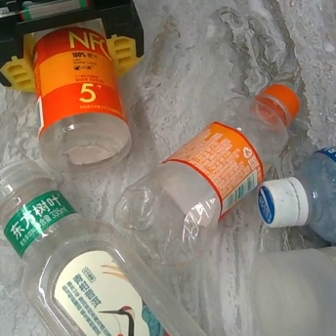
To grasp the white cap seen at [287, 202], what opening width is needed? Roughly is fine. 30 mm
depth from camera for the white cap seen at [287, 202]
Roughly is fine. 234 mm
